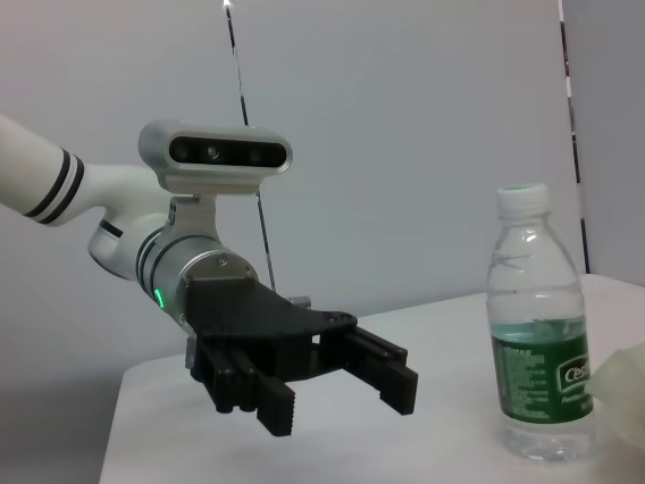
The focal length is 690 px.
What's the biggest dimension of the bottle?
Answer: around 0.177 m
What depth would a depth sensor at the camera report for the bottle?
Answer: I'd estimate 0.435 m.
